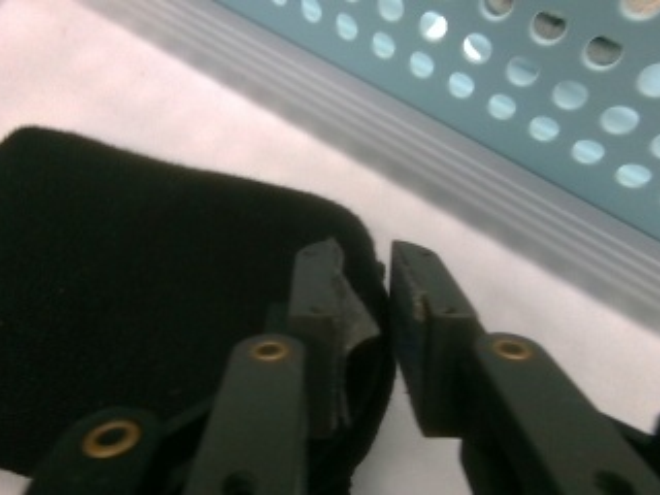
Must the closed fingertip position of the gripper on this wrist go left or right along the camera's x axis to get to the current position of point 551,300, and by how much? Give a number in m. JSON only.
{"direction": "right", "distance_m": 0.065}

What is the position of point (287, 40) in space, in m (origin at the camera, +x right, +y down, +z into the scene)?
(-0.017, -0.084, 0.181)

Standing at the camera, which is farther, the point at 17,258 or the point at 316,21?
the point at 316,21

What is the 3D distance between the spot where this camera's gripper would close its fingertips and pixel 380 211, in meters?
0.049

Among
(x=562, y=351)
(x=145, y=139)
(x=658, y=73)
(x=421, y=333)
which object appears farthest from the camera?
(x=145, y=139)

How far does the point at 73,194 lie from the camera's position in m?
0.127

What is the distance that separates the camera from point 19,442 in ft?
0.306

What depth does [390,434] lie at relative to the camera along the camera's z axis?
126 millimetres

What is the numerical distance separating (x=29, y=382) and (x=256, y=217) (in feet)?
0.219

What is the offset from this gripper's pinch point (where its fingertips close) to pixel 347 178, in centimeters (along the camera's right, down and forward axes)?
(0.0, -3.3, 4.7)

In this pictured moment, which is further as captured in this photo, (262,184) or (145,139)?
(145,139)

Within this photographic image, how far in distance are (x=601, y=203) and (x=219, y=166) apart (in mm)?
133

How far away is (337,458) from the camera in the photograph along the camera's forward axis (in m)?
0.095

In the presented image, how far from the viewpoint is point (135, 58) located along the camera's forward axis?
0.571 feet

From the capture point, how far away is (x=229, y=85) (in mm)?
172

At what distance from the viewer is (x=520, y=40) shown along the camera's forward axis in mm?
125

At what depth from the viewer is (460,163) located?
6.46 inches

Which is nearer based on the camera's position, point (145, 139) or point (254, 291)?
point (254, 291)

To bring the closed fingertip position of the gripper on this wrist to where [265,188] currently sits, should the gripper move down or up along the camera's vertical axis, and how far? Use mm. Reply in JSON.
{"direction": "up", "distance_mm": 26}

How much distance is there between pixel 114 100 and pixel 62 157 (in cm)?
4.3

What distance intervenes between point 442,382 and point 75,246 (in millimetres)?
100

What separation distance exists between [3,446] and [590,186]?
180 mm

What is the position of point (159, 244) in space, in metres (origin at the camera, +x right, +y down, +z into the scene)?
(-0.047, -0.001, 0.121)

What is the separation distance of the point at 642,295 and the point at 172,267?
0.148 m

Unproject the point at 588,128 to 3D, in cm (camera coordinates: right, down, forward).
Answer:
(7.7, -3.5, 13.5)

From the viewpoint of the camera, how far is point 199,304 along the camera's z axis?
0.364 feet

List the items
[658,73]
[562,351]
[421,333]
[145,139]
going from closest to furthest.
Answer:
1. [421,333]
2. [658,73]
3. [562,351]
4. [145,139]
